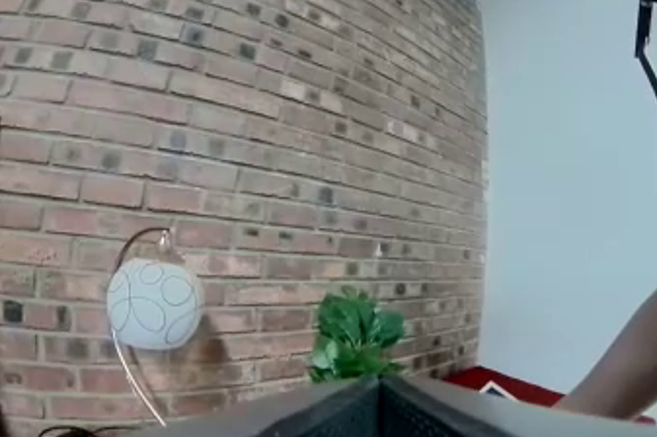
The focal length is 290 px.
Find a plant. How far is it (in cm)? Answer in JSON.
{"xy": [357, 334], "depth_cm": 58.9}
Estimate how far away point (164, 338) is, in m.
0.32
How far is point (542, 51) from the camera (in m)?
0.99
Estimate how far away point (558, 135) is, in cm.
94.3
